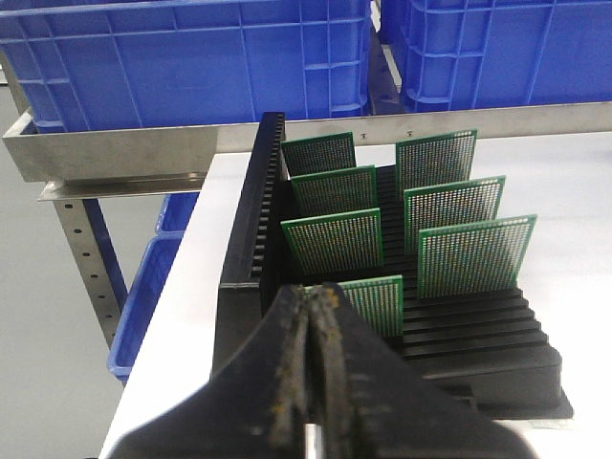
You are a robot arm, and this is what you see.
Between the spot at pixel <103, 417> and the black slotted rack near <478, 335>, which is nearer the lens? I'd say the black slotted rack near <478, 335>.
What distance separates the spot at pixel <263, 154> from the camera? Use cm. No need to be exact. It's roughly 35cm from the lens.
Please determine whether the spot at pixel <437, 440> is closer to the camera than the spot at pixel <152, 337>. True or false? True.
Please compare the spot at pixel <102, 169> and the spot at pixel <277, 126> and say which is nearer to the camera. That would be the spot at pixel <277, 126>.
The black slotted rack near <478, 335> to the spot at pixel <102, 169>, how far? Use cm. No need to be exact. I'd say 50cm.
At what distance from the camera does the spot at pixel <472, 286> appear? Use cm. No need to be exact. Roughly 30cm.
